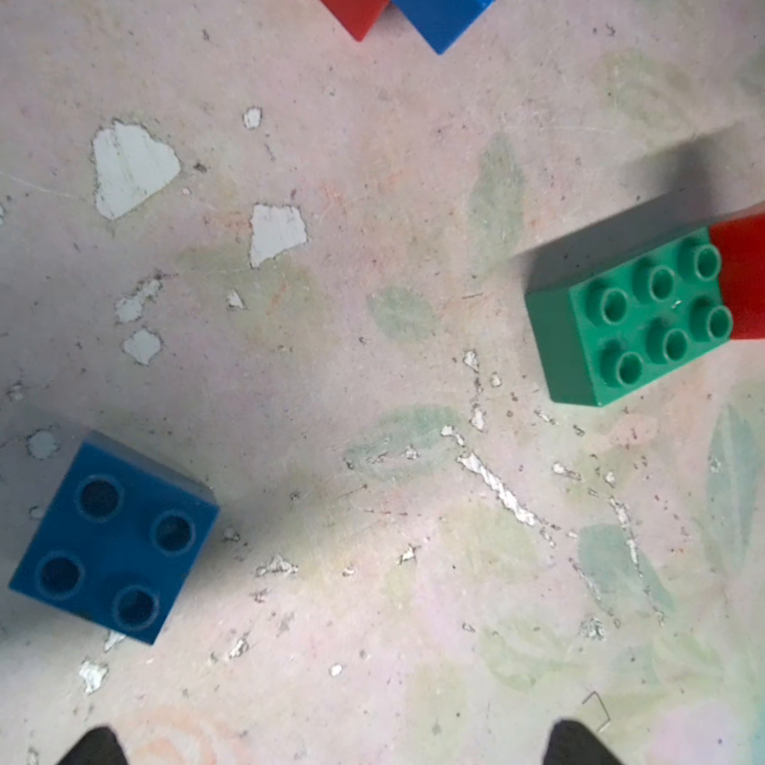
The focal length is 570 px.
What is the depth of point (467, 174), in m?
0.153
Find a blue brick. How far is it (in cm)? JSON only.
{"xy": [127, 521], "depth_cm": 11.8}
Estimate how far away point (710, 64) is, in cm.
17.3
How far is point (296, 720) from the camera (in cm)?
15.4
